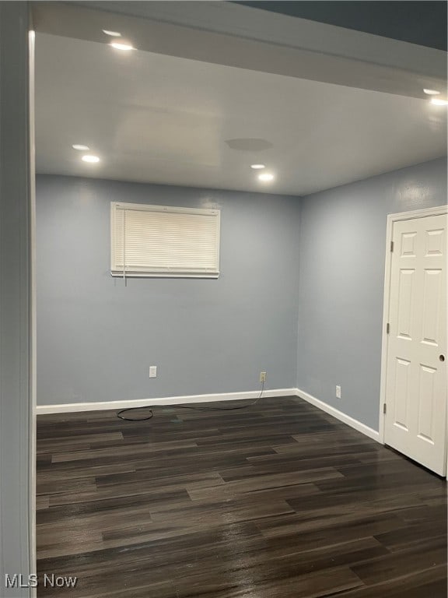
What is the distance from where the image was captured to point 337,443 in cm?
398

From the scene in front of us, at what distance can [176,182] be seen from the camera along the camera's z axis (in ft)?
15.3

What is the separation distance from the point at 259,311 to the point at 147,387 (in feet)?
5.09

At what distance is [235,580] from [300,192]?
399 centimetres

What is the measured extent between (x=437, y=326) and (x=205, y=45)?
2.86 m

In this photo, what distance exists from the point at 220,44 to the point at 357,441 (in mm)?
3654

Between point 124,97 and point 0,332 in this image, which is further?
point 124,97

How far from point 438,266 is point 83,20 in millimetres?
3027

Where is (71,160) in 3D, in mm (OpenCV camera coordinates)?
(-1315, -1194, 3789)

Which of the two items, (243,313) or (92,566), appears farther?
(243,313)

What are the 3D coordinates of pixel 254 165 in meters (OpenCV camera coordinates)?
(0.27, -1.15, 3.81)

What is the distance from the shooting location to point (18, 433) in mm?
1098

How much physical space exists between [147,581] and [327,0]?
249cm

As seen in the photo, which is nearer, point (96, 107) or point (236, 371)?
point (96, 107)

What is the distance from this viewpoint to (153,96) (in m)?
2.35

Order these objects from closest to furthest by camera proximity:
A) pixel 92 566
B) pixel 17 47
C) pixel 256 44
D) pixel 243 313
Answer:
pixel 17 47
pixel 256 44
pixel 92 566
pixel 243 313

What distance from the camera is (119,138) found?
3100 mm

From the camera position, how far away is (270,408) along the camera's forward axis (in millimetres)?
4934

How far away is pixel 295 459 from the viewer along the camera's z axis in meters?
3.63

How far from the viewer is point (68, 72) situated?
2.06m

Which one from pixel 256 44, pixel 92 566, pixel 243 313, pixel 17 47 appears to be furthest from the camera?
pixel 243 313

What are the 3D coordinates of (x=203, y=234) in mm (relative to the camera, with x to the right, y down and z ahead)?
(-232, -721, 4953)

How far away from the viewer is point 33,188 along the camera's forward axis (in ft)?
3.77
